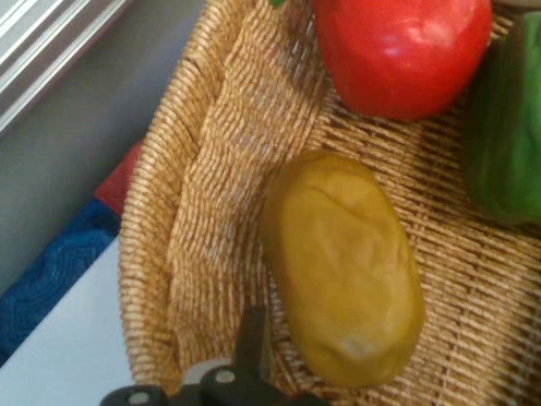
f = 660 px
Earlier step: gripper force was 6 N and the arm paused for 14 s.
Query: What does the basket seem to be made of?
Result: Woven wicker
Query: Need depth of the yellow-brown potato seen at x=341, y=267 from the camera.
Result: About 22.5cm from the camera.
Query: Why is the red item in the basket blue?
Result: The round item at the top of the basket is red, not blue.
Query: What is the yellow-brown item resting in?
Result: In the woven basket
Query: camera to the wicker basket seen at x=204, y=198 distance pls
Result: Roughly 26.4cm from the viewpoint.
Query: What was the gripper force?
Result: The gripper force was 6 N.
